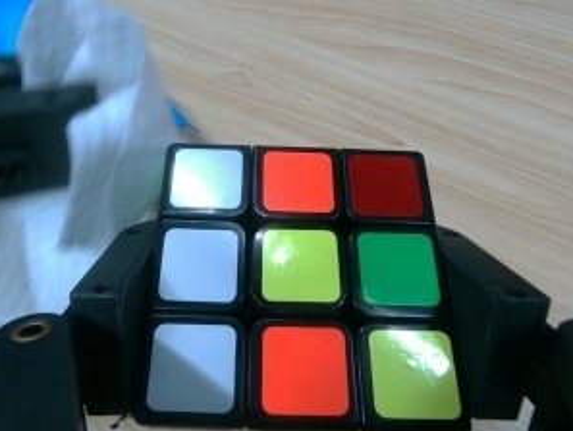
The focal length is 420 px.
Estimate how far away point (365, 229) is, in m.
0.07
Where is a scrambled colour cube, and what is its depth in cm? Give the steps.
Location: (298, 285)
Edge pixels: (153, 283), (445, 293)
Size in the image = √((445 - 153)² + (293 - 283)²) = 292 px
Physical size ≈ 4.9 cm
Distance from the camera = focal length × physical size / size in the image = 420 × 4.9 / 292 = 7.0 cm
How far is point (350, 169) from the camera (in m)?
0.08
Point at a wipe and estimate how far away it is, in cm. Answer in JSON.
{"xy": [87, 116], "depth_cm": 9.3}
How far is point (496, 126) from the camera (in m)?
0.20
